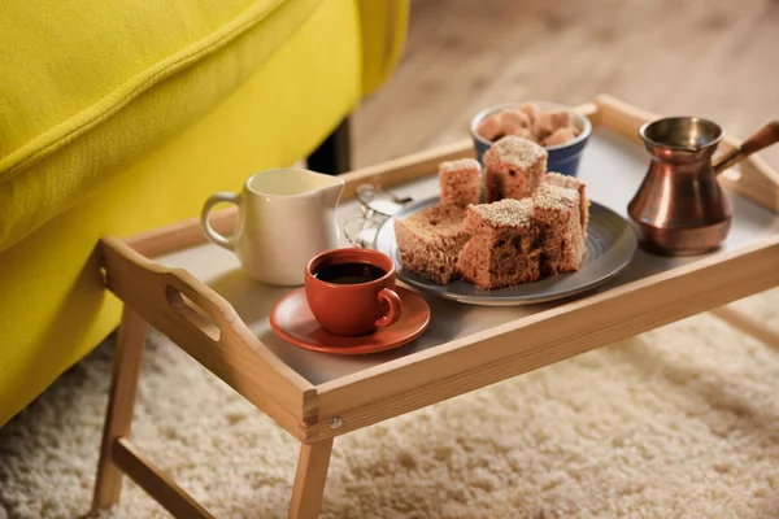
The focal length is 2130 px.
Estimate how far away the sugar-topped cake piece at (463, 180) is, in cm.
179.5
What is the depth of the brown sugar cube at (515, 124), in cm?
189.8
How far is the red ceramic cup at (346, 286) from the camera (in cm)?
165.0
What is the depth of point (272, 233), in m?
1.75
